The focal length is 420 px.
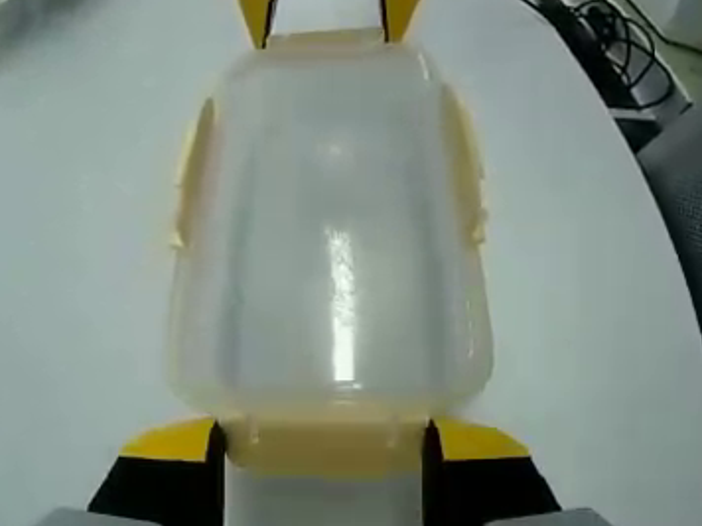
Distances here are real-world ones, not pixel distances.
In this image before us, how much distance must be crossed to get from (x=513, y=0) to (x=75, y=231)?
1.448 ft

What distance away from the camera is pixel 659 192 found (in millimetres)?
245

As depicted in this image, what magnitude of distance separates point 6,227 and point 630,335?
422 millimetres

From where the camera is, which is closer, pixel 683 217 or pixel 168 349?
pixel 168 349

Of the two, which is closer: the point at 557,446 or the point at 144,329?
the point at 557,446

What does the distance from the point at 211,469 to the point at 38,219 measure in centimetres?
25.2

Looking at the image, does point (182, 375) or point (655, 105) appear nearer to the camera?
point (182, 375)

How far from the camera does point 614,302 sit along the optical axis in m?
0.21

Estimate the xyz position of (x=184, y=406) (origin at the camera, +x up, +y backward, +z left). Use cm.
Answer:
(-7.2, -18.7, 8.1)

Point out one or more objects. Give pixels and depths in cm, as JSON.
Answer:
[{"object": "box", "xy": [328, 233], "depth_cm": 20.2}]

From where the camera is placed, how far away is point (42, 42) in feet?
1.11

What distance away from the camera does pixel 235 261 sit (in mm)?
198

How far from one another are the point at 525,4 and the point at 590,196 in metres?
0.24

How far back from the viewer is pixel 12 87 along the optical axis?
1.001 ft

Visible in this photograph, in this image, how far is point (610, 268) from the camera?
0.22m

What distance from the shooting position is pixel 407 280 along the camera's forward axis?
7.71 inches

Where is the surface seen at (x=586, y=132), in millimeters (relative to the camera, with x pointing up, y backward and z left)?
(93, -264, -176)

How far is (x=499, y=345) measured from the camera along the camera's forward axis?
0.660 feet
